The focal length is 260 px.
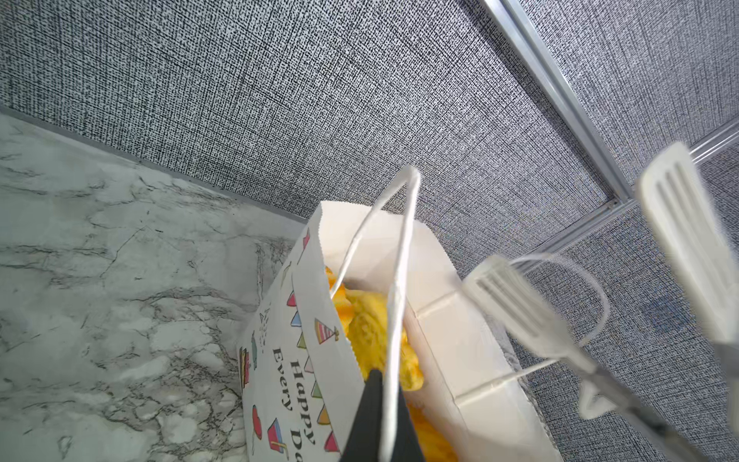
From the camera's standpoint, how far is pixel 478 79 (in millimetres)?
438

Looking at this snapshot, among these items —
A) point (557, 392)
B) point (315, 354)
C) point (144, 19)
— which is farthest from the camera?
point (557, 392)

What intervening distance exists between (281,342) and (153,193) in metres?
0.346

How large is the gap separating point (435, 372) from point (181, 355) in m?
0.285

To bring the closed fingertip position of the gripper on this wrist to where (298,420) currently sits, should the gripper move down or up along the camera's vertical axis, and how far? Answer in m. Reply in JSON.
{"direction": "down", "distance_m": 0.063}

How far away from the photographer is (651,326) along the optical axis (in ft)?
2.017

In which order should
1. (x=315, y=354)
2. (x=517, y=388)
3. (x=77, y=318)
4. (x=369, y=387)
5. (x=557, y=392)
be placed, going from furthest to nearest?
(x=557, y=392) → (x=77, y=318) → (x=517, y=388) → (x=315, y=354) → (x=369, y=387)

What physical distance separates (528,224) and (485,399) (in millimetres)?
675

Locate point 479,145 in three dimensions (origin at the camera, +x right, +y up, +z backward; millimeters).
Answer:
(210, 177, -533)

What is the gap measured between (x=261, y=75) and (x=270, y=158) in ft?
0.425

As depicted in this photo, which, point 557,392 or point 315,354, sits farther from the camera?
point 557,392

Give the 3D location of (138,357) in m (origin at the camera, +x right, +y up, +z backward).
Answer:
(-0.254, -0.119, -0.270)

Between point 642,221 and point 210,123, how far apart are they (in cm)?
101.4

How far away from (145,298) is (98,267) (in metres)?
0.058

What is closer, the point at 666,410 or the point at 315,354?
the point at 315,354

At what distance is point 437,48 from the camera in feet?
1.299

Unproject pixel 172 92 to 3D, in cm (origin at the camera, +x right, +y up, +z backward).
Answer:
(-30.0, 19.5, -37.2)

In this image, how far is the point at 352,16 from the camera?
350 mm

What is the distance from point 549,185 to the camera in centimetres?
65.1

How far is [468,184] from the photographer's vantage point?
60.1 centimetres

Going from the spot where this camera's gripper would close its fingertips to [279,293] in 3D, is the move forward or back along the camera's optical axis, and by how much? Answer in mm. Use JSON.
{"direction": "forward", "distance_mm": 107}

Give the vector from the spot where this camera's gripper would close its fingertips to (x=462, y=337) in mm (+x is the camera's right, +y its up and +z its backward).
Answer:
(70, -27, -120)

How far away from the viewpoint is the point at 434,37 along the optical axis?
384 millimetres

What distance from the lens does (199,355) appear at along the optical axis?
30.3 cm

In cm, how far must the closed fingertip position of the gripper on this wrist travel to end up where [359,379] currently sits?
2.8

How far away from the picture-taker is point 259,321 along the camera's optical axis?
241 millimetres

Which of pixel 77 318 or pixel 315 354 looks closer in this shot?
pixel 315 354
